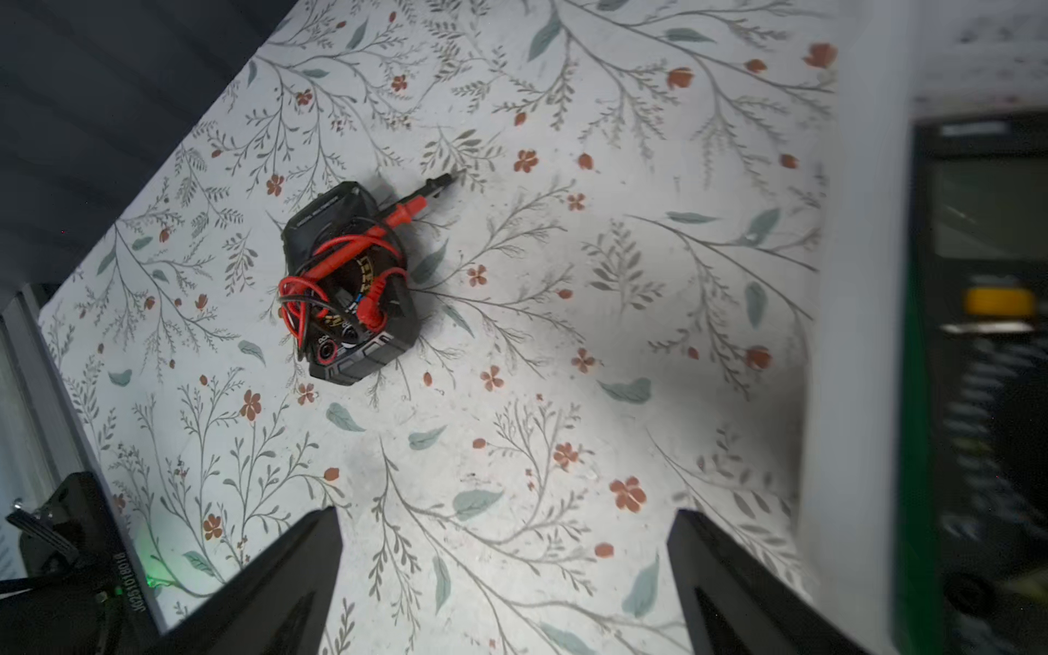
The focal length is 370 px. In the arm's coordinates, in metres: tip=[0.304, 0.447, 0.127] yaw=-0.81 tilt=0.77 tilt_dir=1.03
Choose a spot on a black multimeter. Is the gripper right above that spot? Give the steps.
Black multimeter: pixel (349, 284)
Where the gripper would land: (562, 480)
Offset right in the picture ≈ -0.118 m
Offset up in the picture ≈ 0.101 m
Picture right, in the arm's axes = (cos(yaw), sin(yaw)) = (cos(-0.81), sin(-0.81)) = (0.689, -0.724)
Picture up, in the arm's axes = (-sin(yaw), cos(yaw)) = (0.724, 0.689)
Move = offset right × picture right + offset up × picture up = -0.118 × (0.689, -0.724) + 0.101 × (0.724, 0.689) = (-0.008, 0.155) m
Goal = tip + move = (0.304, 0.447) + (-0.008, 0.155) = (0.296, 0.602) m
Distance to move = √((-0.008)² + 0.155²) = 0.155 m
Lined up (within 0.02 m)? 0.155 ≥ 0.02, so no
